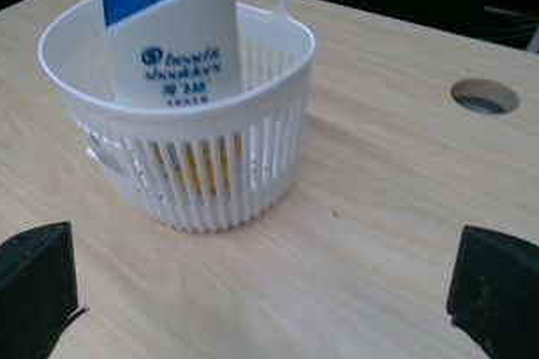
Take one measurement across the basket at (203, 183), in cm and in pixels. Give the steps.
Real span ≈ 12.5 cm
Edges: (71, 115), (306, 112)
Apparent span = √((306 - 71)² + (115 - 112)²) = 235 px
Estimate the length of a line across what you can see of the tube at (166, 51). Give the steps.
Real span ≈ 5.7 cm
Edges: (106, 51), (238, 51)
Apparent span = 238 - 106 = 132 px
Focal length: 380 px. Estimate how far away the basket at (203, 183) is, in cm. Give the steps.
Distance = focal length × real span / apparent span = 380 × 12.5 / 235 = 20.2 cm
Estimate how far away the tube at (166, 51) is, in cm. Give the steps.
Distance = focal length × real span / apparent span = 380 × 5.7 / 132 = 16.4 cm
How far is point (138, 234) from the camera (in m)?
0.254
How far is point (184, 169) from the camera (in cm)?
19.7
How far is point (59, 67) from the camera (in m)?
0.227
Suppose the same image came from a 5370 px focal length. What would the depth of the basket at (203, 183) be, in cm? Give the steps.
Distance = focal length × real span / apparent span = 5370 × 12.5 / 235 = 285.6 cm
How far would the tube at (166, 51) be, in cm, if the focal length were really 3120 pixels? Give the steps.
Distance = focal length × real span / apparent span = 3120 × 5.7 / 132 = 134.7 cm
